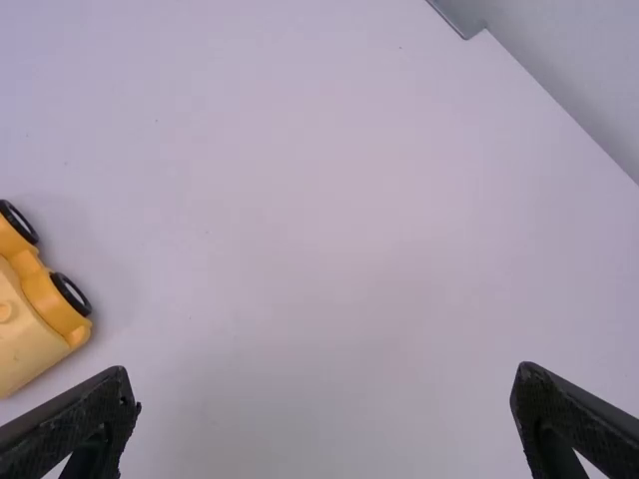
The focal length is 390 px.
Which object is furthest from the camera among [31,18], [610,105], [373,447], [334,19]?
[610,105]

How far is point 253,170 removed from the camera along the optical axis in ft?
0.839

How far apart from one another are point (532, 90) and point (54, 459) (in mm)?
399

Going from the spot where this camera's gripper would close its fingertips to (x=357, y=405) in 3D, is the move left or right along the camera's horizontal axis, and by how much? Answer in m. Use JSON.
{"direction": "right", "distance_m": 0.021}

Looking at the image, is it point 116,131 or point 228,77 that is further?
point 228,77

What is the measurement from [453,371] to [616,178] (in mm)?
236

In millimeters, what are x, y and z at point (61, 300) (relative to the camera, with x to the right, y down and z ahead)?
(-123, 27, 183)

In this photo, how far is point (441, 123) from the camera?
0.305 metres

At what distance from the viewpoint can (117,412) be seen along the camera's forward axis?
0.088 meters

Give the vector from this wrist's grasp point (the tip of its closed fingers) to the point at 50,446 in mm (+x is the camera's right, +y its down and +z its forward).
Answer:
(-48, 1, -27)

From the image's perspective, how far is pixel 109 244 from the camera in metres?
0.222

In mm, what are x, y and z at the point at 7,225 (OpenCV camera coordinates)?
(-154, -9, 190)

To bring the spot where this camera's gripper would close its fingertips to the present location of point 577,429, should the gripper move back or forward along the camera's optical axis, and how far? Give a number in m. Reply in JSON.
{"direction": "back", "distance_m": 0.024}

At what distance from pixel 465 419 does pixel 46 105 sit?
0.322m

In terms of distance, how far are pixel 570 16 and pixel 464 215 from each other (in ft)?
0.659

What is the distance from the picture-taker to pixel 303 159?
0.875 ft

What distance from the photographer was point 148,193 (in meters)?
0.236

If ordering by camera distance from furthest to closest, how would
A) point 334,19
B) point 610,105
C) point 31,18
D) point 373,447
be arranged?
point 610,105, point 334,19, point 31,18, point 373,447

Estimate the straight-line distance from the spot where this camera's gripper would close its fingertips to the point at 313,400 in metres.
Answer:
0.139

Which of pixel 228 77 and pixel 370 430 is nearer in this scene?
pixel 370 430

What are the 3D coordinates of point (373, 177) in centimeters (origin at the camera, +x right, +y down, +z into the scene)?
(3.7, -4.7, 27.6)

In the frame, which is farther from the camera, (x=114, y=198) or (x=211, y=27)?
(x=211, y=27)

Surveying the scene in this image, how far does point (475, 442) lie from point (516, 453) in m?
0.029

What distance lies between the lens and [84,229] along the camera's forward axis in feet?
0.726

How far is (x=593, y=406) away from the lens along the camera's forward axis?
69mm

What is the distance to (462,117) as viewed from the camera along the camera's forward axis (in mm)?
312

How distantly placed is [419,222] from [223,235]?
0.438ft
